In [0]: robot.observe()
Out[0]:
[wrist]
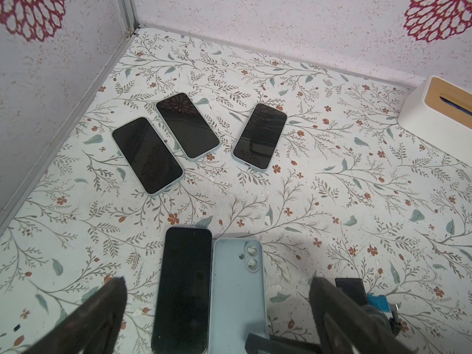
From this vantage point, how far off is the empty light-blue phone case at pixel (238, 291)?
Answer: 287 mm
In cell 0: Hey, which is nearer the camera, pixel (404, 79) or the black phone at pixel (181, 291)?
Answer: The black phone at pixel (181, 291)
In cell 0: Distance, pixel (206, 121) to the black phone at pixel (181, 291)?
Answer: 283 mm
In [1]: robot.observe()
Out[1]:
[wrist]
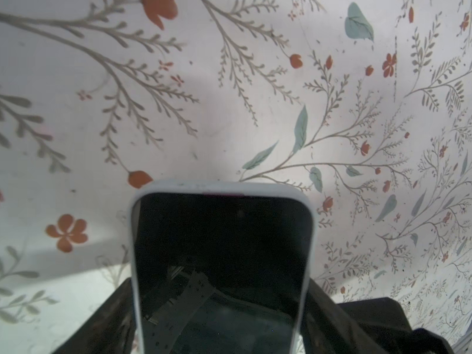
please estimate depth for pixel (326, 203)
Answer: 170 mm
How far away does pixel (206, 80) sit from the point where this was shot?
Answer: 101 mm
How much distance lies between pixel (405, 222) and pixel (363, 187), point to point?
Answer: 102 mm
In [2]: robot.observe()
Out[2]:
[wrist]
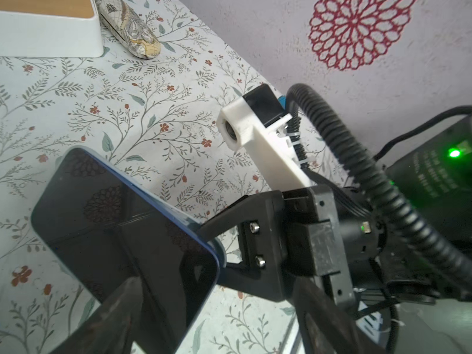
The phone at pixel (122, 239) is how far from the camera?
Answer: 128 mm
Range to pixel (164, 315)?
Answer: 127 mm
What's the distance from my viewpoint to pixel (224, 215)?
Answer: 140 mm
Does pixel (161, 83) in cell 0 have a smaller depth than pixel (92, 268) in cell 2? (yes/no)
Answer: No
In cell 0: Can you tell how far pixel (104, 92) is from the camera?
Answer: 396 mm
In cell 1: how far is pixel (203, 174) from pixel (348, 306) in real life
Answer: 133 mm
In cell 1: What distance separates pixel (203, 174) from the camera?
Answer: 112 mm
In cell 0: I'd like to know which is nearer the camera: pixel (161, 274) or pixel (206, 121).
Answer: Pixel (161, 274)
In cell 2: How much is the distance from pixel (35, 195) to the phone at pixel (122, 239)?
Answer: 186 mm
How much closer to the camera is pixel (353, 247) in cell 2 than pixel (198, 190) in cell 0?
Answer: 191 mm
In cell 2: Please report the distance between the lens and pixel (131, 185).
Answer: 130 mm
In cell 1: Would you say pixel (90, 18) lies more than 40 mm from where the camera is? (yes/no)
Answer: Yes
